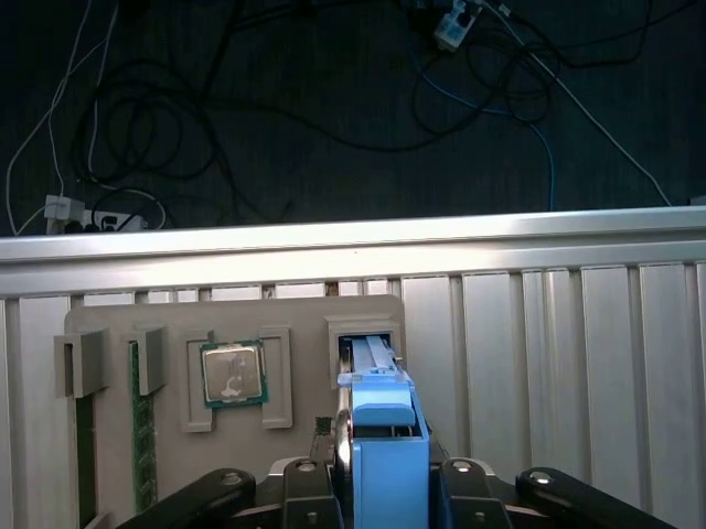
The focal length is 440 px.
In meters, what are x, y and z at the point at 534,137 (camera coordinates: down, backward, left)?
(-0.350, -1.145, -0.479)

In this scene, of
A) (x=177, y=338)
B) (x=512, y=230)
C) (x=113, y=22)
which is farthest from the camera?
(x=113, y=22)

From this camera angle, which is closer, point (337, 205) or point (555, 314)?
point (555, 314)

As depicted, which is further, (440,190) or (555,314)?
(440,190)

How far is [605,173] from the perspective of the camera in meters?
1.149

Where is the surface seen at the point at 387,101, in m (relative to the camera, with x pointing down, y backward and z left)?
(-0.435, -1.130, -0.090)

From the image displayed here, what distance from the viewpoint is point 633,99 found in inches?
45.36

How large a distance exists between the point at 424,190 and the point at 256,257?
0.913 meters

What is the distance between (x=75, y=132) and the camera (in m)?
1.105

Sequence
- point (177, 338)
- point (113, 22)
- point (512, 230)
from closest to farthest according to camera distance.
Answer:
point (177, 338) < point (512, 230) < point (113, 22)

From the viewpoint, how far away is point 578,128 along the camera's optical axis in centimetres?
114.8

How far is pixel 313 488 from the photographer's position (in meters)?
0.100

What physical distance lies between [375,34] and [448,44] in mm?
190

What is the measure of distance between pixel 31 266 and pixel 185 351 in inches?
4.56

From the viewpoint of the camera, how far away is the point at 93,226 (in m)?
1.063

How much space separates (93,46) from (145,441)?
4.005 feet

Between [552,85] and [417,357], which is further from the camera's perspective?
[552,85]

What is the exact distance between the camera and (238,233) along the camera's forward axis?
0.273 metres

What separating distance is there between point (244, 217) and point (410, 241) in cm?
89.9

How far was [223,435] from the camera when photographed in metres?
0.260

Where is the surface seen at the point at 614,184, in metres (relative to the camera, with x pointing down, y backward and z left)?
(-0.226, -1.150, -0.696)

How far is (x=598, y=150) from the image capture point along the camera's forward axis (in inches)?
45.23

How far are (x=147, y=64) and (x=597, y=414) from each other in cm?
124.3
